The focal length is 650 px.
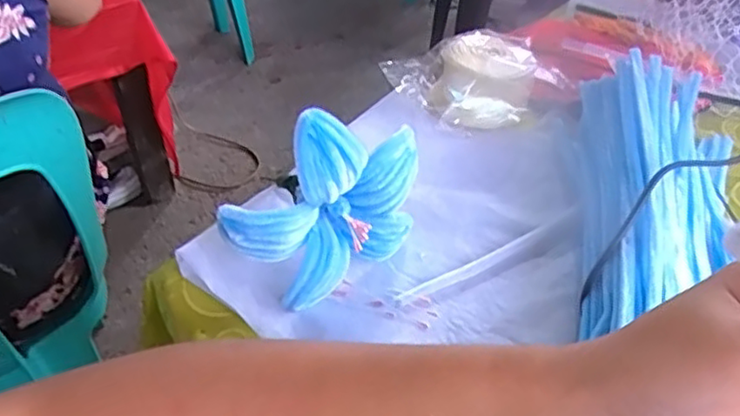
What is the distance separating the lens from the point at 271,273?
36.1 cm

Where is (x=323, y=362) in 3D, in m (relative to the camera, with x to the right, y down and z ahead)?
(-0.018, 0.061, 0.257)

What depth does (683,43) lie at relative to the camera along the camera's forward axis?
491 mm

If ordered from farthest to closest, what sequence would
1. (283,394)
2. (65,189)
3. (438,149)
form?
(65,189) > (438,149) > (283,394)

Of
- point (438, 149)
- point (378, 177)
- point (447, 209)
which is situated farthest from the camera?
point (438, 149)

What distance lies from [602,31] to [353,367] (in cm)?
43.9

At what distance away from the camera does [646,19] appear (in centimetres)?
55.5

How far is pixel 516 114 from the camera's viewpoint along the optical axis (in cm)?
47.3

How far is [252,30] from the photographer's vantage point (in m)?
2.051

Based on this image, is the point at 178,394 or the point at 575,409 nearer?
the point at 575,409

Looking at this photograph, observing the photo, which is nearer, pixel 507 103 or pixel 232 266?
pixel 232 266

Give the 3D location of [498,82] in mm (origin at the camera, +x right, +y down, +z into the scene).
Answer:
(87, -85, 443)

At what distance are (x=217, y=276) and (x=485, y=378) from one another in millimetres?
176

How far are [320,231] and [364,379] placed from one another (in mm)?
110

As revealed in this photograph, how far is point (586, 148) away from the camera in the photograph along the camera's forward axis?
16.41 inches

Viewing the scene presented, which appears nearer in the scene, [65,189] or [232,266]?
[232,266]

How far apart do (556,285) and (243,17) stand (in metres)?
1.764

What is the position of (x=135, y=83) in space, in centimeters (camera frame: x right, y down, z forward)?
(-45.1, -24.0, 125.7)

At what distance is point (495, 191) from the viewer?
0.425 meters

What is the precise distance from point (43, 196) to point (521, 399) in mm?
600

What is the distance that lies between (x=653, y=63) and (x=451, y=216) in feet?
0.550

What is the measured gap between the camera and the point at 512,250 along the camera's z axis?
1.238 ft

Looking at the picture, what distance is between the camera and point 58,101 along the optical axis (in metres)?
0.561
